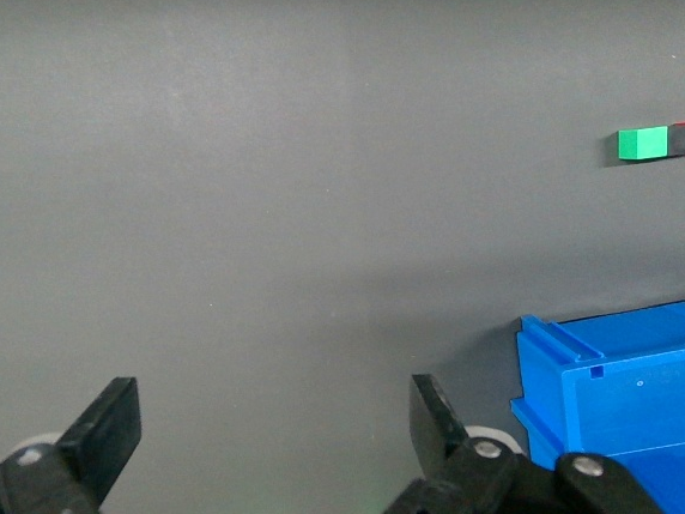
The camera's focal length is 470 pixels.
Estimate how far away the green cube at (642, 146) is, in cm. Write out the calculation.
Real span ~ 3.5 cm
Endpoints: (641, 128), (644, 158)
Span in pixels = sqrt((644 - 641)**2 + (158 - 128)**2) = 30 px
Distance = focal length * real span / span in pixels = 470 * 3.5 / 30 = 54.8 cm
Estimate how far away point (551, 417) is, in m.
0.54
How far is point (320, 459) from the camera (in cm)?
64.1
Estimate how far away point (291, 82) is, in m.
0.56
